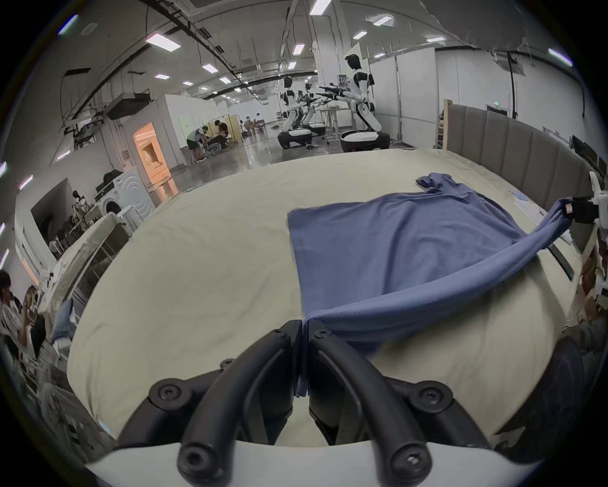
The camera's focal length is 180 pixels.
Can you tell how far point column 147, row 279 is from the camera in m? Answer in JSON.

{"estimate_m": 0.38}

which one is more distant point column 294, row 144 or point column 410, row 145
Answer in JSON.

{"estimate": "point column 294, row 144"}

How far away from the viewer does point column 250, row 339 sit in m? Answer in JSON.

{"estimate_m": 0.23}

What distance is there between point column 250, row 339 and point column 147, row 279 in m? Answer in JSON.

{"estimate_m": 0.39}

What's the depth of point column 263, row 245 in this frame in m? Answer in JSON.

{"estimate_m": 0.39}

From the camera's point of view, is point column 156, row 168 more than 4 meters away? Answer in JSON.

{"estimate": true}

